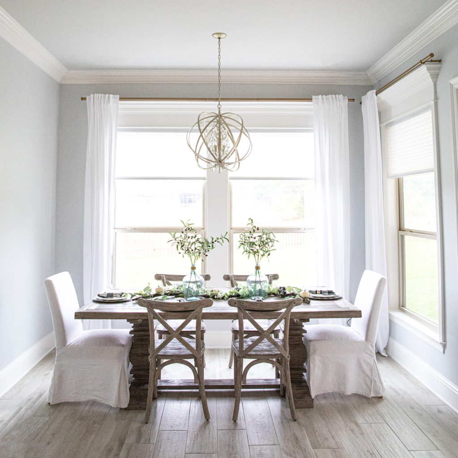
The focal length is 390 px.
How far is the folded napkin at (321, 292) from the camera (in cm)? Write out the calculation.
Endpoints: (308, 292), (335, 292)
Real size: about 22.0 cm
Apparent size = 335 - 308 = 27 px
Depth = focal length * real size / apparent size = 390 * 22.0 / 27 = 317.8 cm
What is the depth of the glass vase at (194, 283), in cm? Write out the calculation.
Endpoints: (193, 265), (193, 300)
Real size: about 26.7 cm
Apparent size = 300 - 265 = 35 px
Depth = focal length * real size / apparent size = 390 * 26.7 / 35 = 297.5 cm
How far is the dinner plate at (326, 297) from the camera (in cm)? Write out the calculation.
Endpoints: (309, 297), (342, 297)
Real size: about 25.7 cm
Apparent size = 342 - 309 = 33 px
Depth = focal length * real size / apparent size = 390 * 25.7 / 33 = 303.7 cm
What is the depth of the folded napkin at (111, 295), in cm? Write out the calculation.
Endpoints: (97, 296), (126, 295)
Real size: about 22.9 cm
Apparent size = sqrt((126 - 97)^2 + (296 - 295)^2) = 29 px
Depth = focal length * real size / apparent size = 390 * 22.9 / 29 = 308.0 cm
